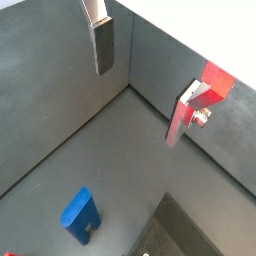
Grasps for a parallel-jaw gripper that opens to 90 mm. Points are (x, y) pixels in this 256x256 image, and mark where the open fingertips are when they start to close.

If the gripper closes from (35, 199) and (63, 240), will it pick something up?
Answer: No

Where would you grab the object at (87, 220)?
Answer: [[66, 196], [99, 234]]

